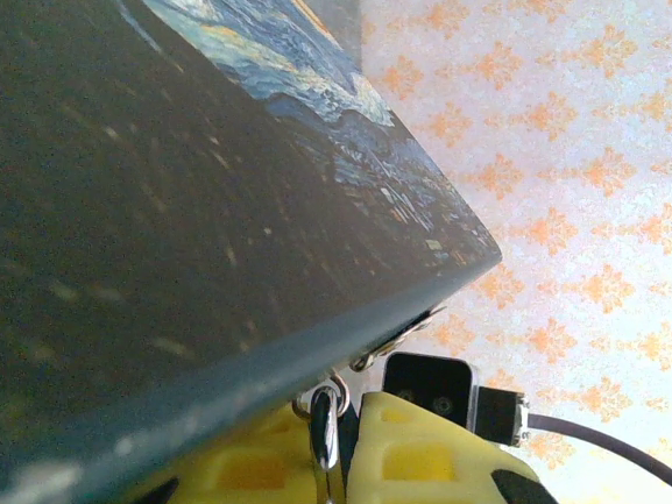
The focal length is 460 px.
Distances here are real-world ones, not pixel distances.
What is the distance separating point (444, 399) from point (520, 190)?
45.3cm

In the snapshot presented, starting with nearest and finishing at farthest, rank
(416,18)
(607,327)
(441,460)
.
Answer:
(441,460) → (607,327) → (416,18)

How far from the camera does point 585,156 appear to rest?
0.566 meters

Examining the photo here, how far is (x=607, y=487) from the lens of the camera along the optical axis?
0.592m

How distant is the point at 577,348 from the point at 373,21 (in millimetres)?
518

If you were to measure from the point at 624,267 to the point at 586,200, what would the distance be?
3.68 inches

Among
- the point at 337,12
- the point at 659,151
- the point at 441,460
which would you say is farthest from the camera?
the point at 659,151

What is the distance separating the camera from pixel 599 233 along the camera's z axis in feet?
1.866

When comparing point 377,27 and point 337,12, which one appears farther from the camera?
point 377,27

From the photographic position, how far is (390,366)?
0.225 metres

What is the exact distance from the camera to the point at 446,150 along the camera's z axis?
620mm

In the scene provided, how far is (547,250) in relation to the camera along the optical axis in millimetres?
590

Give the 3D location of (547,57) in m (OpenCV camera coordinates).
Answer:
(0.264, -0.242, 0.569)

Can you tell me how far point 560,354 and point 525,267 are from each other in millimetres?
122

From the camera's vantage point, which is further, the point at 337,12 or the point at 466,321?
the point at 466,321

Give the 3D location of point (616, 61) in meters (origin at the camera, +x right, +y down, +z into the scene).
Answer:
(0.335, -0.228, 0.545)

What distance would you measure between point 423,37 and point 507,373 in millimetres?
468

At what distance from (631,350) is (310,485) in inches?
25.08

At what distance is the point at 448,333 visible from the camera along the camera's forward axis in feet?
2.103

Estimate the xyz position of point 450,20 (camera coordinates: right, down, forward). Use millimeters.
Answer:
(151, -307, 603)

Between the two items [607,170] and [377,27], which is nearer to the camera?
[607,170]

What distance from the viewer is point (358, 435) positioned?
0.234ft

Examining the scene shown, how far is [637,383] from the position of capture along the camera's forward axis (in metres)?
0.570
